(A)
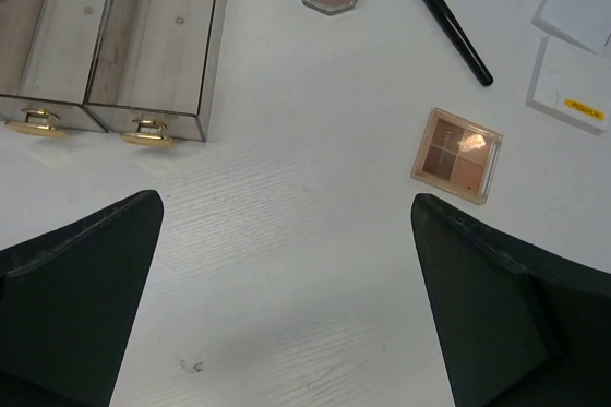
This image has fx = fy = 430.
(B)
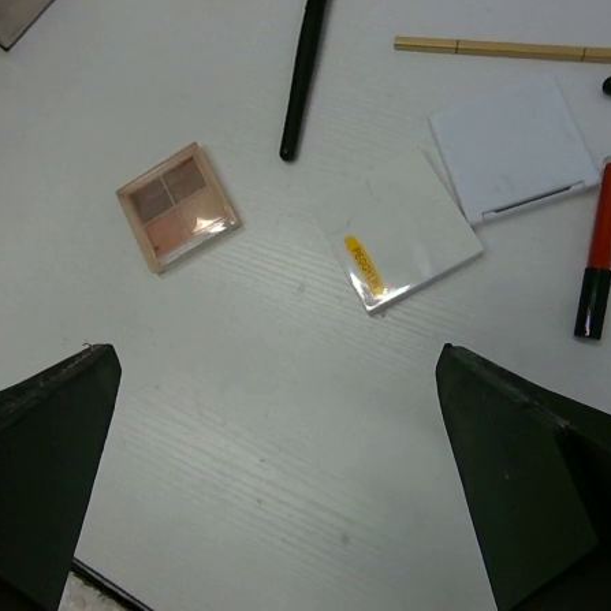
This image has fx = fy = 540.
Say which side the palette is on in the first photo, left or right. right
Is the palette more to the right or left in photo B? left
